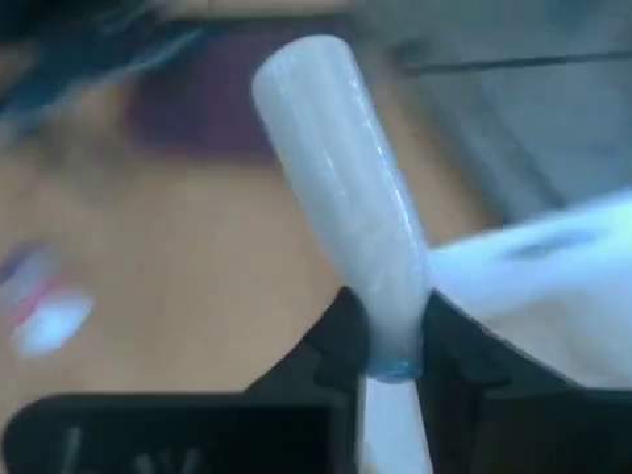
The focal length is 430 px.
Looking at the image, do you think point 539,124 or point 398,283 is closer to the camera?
point 398,283

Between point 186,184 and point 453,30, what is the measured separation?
2495mm

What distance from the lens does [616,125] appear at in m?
2.314

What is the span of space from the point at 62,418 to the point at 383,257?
7.7 cm

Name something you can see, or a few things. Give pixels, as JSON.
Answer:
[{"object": "white wrapped tube", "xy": [341, 186]}]

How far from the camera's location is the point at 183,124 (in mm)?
472

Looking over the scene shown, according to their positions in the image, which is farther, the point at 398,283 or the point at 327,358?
the point at 398,283

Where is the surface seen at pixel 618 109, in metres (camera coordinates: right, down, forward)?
(1.759, -0.739, 2.387)

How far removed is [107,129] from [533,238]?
0.451 m

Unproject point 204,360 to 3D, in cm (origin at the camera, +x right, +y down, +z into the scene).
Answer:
(-9.7, 10.8, 37.6)

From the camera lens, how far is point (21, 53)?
51.8 cm

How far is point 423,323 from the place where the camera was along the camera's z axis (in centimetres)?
8.5

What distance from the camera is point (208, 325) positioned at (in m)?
0.393

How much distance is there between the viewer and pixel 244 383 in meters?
0.373

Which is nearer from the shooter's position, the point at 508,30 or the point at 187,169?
the point at 187,169

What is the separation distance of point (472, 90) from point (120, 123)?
2.146m

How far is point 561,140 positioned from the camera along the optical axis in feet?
7.094

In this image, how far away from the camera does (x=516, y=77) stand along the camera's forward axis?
2367 millimetres
